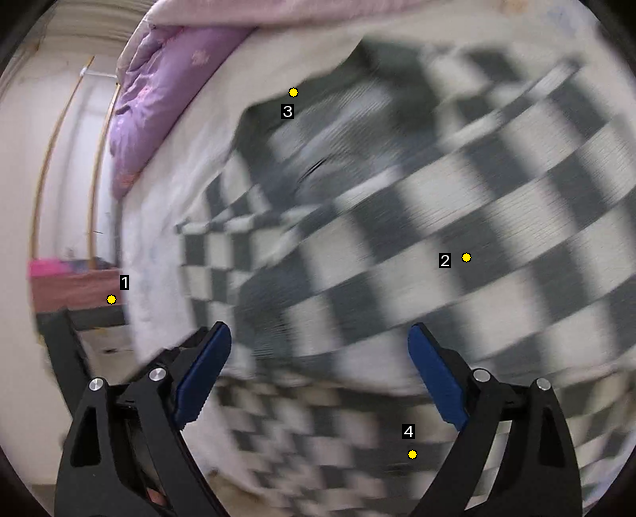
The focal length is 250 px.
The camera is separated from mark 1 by 40.0 inches.
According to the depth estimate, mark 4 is 7.0 inches from the camera.
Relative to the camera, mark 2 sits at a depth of 6.1 inches.
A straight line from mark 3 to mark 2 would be 10.5 inches long.
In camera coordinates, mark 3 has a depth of 9.9 inches.
